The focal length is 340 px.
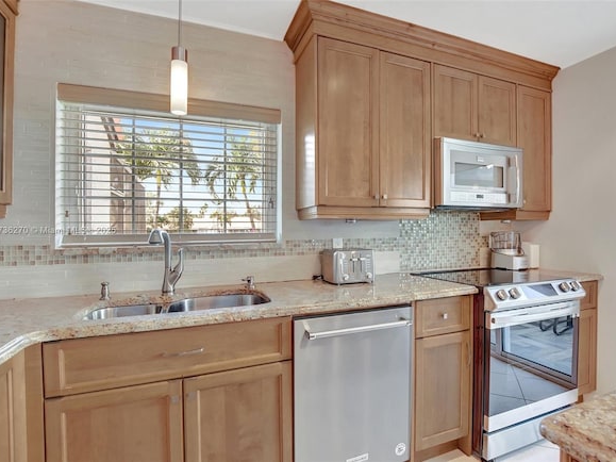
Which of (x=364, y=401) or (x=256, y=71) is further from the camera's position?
(x=256, y=71)

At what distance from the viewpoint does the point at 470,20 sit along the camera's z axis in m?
1.95

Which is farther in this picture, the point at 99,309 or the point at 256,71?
the point at 256,71

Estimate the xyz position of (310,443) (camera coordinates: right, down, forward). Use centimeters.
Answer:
(1, 98, 156)

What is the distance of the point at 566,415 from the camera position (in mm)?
639

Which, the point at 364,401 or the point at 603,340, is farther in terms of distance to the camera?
the point at 603,340

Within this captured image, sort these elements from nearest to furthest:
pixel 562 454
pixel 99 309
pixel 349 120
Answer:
pixel 562 454
pixel 99 309
pixel 349 120

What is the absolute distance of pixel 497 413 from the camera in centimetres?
185

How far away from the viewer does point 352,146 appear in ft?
6.46

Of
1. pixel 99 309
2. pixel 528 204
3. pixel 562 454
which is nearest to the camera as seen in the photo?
pixel 562 454

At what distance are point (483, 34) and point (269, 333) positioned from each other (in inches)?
86.2

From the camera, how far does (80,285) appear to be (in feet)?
5.97

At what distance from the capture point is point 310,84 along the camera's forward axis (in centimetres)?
197

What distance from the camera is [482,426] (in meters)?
1.85

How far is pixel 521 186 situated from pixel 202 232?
7.47 ft

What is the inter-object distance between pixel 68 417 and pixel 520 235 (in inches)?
126

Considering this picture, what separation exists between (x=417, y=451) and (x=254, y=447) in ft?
3.07

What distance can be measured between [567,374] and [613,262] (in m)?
0.82

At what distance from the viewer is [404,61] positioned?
2.07 metres

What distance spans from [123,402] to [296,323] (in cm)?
72

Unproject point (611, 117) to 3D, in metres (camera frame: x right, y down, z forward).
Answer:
(2.07, -0.77, 2.24)

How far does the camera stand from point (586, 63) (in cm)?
238

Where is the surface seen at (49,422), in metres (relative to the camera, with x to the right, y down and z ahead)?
(-0.92, 0.68, 1.25)
